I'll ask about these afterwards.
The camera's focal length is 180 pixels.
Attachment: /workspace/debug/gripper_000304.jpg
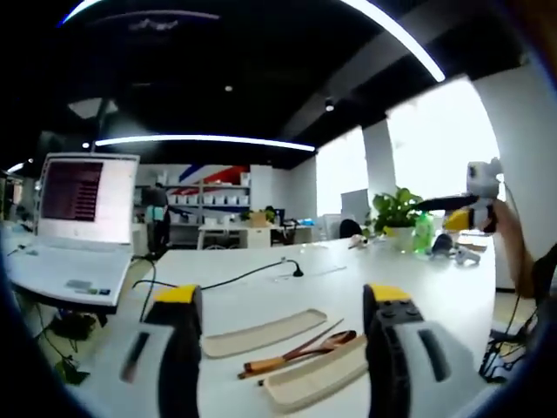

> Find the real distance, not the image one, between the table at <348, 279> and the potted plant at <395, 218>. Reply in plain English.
My estimate is 56.8 centimeters.
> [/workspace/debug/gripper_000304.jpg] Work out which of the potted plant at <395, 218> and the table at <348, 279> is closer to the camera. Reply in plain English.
I'd say the table.
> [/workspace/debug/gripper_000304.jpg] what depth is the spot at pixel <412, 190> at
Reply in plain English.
It's roughly 222.9 centimeters from the lens.
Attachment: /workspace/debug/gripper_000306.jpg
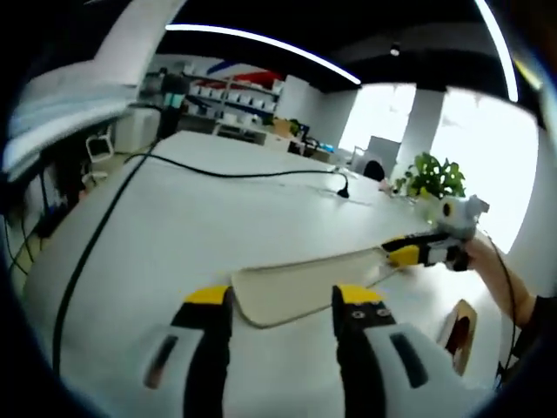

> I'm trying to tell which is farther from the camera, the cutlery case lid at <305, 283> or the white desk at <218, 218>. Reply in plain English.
I think the white desk.
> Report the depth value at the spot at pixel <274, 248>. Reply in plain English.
That's 19.6 centimeters.
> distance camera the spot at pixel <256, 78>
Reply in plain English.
Approximately 405.0 centimeters.
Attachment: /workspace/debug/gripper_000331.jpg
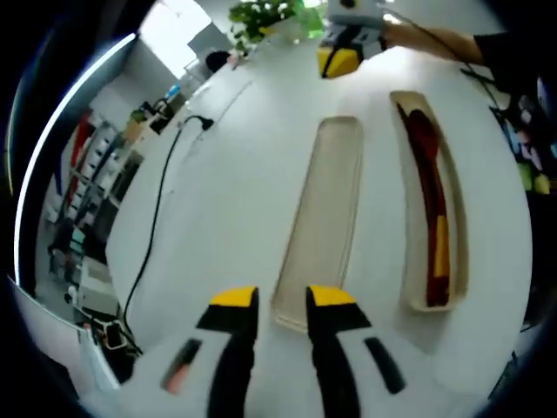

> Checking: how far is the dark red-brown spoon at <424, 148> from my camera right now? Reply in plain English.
I'd estimate 12.8 centimeters.
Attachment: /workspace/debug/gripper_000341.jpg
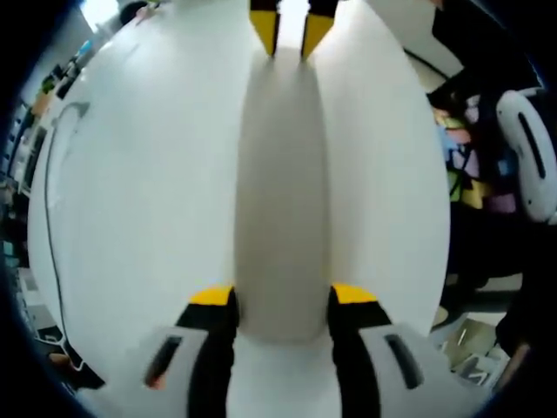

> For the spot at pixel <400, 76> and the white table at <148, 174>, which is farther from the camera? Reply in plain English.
My answer is the spot at pixel <400, 76>.
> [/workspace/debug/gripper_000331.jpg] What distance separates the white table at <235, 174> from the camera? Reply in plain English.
Depth: 25.2 centimeters.
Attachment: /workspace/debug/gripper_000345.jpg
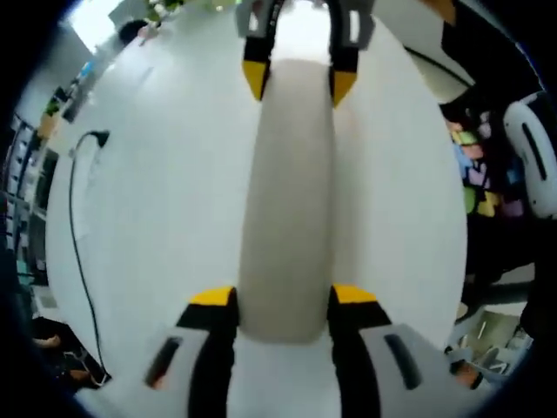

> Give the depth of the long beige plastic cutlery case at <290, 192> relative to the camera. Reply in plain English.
The depth is 10.4 centimeters.
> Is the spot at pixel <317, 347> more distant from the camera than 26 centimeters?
no
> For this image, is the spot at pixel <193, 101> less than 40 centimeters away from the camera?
yes
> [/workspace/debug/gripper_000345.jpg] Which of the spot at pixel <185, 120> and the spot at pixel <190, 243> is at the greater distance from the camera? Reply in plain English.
The spot at pixel <185, 120> is farther.
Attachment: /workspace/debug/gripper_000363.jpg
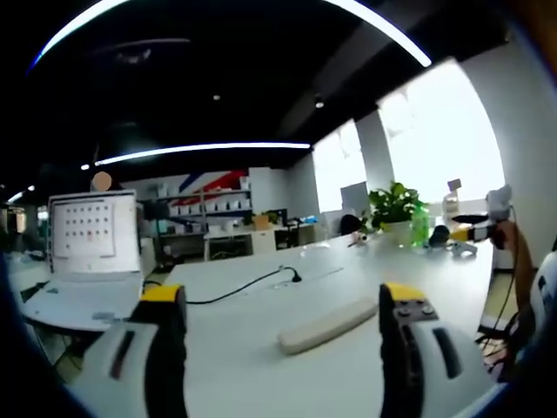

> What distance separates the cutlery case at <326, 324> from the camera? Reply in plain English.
29.9 centimeters.
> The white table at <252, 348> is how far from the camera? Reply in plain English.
27.0 centimeters from the camera.
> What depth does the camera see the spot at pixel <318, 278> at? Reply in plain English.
62.9 centimeters or so.
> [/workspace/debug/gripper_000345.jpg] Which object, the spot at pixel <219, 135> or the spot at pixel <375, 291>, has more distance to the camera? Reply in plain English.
That would be the spot at pixel <219, 135>.
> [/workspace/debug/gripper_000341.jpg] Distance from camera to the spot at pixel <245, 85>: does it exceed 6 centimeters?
yes
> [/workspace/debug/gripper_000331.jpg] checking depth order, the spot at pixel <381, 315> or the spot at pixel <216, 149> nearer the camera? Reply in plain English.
The closer one is the spot at pixel <381, 315>.
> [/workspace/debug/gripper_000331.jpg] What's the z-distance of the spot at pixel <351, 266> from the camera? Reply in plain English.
13.6 centimeters.
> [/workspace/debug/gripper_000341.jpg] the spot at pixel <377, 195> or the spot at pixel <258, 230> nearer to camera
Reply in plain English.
The spot at pixel <258, 230> sits closer.
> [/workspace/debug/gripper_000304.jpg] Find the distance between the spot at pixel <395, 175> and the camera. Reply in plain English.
That's 248.5 centimeters.
